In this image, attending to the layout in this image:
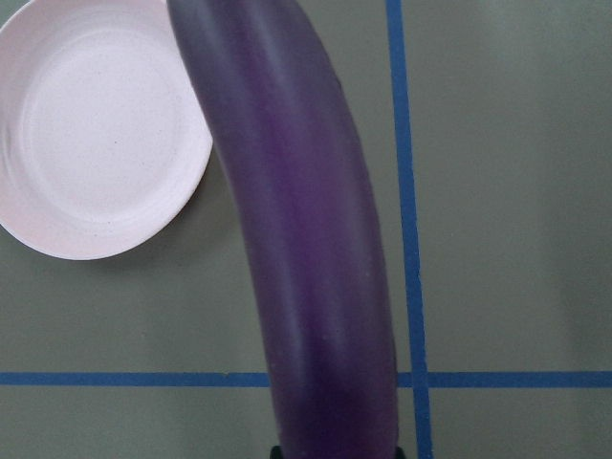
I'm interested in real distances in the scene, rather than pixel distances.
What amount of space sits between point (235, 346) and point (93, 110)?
0.690ft

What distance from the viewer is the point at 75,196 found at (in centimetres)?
34.2

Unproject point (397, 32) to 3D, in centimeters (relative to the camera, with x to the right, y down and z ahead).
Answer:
(6.2, -13.6, 30.3)

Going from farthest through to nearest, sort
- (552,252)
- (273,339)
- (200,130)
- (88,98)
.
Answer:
(88,98) → (200,130) → (552,252) → (273,339)

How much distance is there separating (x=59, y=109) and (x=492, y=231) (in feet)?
1.093

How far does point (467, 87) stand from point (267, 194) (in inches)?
9.29

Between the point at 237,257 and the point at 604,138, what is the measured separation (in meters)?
0.253

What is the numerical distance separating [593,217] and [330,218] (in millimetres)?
243

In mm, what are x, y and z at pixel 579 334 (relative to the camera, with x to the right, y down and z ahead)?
(172, 65, 278)

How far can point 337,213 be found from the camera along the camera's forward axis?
0.108 m

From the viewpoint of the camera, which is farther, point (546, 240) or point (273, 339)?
point (546, 240)

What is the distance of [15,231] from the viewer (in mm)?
324

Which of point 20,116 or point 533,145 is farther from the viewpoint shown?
point 20,116

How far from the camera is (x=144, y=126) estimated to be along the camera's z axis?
0.332m

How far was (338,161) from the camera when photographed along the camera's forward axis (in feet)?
0.358

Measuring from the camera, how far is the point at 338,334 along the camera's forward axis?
11.0 centimetres

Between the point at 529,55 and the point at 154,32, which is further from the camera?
the point at 154,32

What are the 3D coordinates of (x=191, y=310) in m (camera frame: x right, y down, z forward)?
(-0.084, 0.058, 0.327)

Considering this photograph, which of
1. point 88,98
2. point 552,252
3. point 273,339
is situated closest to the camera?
point 273,339

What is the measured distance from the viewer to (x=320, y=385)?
113 mm

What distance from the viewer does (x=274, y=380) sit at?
0.122 metres

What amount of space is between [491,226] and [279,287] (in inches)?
8.64

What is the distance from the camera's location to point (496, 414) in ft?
0.938
